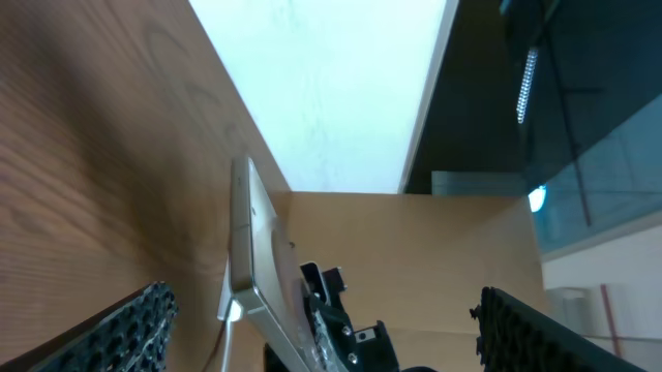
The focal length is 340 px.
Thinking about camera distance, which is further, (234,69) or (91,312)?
(234,69)

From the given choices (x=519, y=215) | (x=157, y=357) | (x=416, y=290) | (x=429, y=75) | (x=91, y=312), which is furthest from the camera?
(x=519, y=215)

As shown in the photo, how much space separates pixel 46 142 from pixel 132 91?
12.1 cm

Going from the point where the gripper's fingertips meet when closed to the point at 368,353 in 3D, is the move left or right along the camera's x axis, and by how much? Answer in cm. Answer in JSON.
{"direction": "right", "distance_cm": 2.7}

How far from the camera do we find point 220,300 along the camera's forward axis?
61.3 centimetres

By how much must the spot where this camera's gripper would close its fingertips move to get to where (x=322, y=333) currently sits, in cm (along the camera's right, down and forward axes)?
(-0.6, 5.6, 10.8)

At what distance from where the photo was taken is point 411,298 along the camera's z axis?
94.8 cm

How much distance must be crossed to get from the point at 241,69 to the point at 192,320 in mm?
435

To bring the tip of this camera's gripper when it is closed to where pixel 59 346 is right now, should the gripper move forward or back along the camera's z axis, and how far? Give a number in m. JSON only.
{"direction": "back", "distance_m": 0.035}

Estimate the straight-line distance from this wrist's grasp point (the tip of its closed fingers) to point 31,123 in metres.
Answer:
0.298

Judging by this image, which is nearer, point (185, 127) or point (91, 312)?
point (91, 312)

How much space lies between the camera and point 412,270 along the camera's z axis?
0.983 metres

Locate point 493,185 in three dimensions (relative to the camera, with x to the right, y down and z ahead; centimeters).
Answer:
(49.4, -0.3, 103.4)

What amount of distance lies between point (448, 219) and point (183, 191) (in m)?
0.806

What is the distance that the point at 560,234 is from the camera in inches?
76.39

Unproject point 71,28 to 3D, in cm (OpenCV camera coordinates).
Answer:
(-22.9, -13.8, 29.0)

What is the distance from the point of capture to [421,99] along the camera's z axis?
0.665 m

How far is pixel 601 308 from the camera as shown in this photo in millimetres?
2525

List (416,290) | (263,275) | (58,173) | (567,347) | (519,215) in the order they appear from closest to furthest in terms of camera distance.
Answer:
1. (567,347)
2. (263,275)
3. (58,173)
4. (416,290)
5. (519,215)

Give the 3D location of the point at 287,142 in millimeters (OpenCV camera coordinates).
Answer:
(-118, -112, 849)

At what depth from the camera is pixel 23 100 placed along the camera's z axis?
25.2cm

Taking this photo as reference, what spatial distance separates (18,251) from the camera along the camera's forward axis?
25.4 cm

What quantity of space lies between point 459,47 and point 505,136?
1.114 feet

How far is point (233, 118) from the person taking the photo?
0.653 meters

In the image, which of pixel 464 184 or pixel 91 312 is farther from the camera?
pixel 464 184

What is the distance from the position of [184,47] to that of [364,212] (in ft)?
2.454

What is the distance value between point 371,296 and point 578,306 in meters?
2.580
